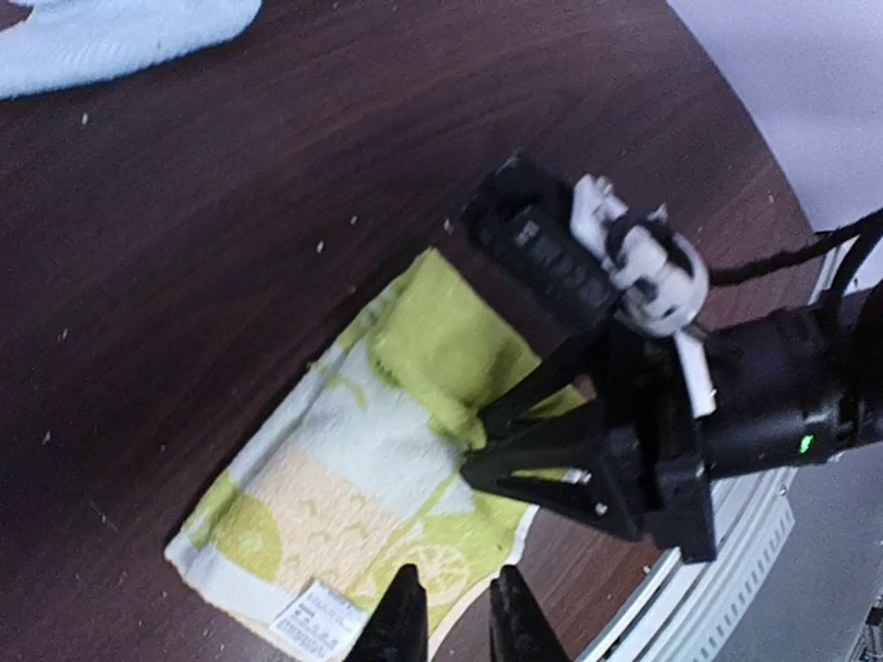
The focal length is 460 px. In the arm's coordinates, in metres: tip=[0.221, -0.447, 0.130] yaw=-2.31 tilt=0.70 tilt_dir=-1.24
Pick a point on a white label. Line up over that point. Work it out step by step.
White label: pixel (320, 624)
Spot straight below the gripper: (366, 507)
Gap right in the image ~ -0.021 m
Gap up in the image ~ -0.057 m
Image right, in the arm's axes = (cos(yaw), sin(yaw)) = (cos(-2.31), sin(-2.31)) = (-0.674, -0.739)
Image up, in the arm's axes = (-sin(yaw), cos(yaw)) = (0.739, -0.674)
Move = gap right * image right + gap up * image up = -0.021 * (-0.674, -0.739) + (-0.057) * (0.739, -0.674) = (-0.028, 0.054) m
New position = tip + move = (0.221, -0.447) + (-0.028, 0.054) = (0.193, -0.393) m
Distance to move = sqrt((-0.028)**2 + 0.054**2) = 0.061 m
Lined up to begin with (within 0.02 m)? 0.061 >= 0.02, so no
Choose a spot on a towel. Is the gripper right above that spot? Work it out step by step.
Towel: pixel (345, 490)
Spot straight below the gripper: (366, 507)
Gap right in the image ~ -0.009 m
Gap up in the image ~ 0.007 m
Image right, in the arm's axes = (cos(yaw), sin(yaw)) = (cos(-2.31), sin(-2.31)) = (-0.674, -0.739)
Image up, in the arm's axes = (-sin(yaw), cos(yaw)) = (0.739, -0.674)
Move = gap right * image right + gap up * image up = -0.009 * (-0.674, -0.739) + 0.007 * (0.739, -0.674) = (0.011, 0.002) m
New position = tip + move = (0.221, -0.447) + (0.011, 0.002) = (0.232, -0.445) m
Distance to move = sqrt(0.011**2 + 0.002**2) = 0.011 m
Lined up (within 0.02 m)? 0.011 < 0.02, so yes
